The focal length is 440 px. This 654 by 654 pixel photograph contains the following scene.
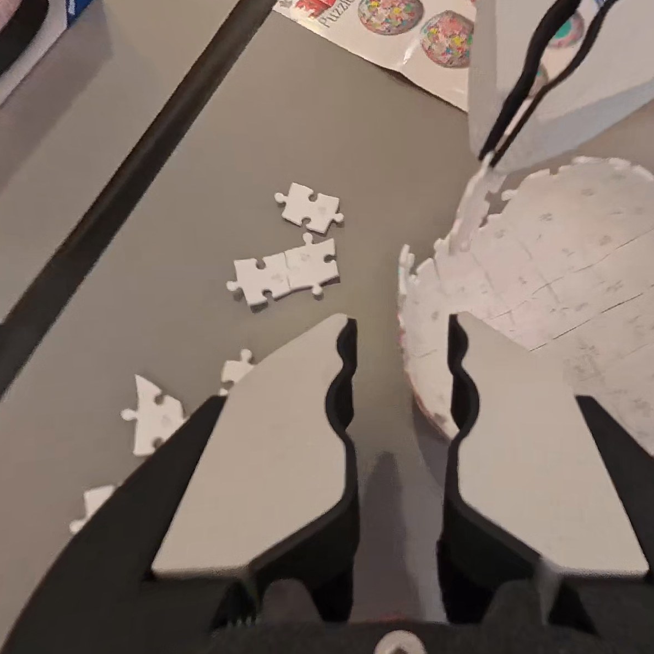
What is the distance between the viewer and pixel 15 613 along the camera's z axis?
0.227 m

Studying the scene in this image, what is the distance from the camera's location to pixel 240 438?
8.6cm

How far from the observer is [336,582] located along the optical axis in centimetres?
20.9

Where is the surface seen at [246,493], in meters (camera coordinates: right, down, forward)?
(-0.012, 0.028, 0.074)

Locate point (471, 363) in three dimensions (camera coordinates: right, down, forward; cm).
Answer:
(3.4, 0.9, 9.8)

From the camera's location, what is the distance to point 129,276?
0.277m

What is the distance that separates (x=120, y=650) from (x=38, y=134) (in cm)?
33.6

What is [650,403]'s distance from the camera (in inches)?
6.43

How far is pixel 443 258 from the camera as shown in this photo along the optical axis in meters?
0.196

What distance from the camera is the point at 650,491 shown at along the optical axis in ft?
0.206

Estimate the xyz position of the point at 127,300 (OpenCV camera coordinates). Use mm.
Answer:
(-106, -13, 272)

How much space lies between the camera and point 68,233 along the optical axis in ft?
0.954

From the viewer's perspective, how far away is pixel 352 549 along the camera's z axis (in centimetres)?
7.4
